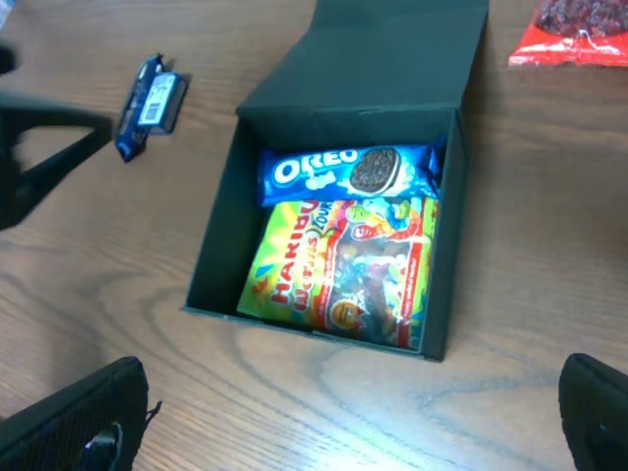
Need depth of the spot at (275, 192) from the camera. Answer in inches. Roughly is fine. 16 in.
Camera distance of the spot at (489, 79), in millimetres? 385 mm.
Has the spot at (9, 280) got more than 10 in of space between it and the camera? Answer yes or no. Yes.
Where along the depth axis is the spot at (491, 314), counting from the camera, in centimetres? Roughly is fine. 32 cm.
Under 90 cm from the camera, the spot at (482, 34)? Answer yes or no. Yes.
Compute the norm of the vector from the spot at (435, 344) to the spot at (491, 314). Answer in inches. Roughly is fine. 2 in.
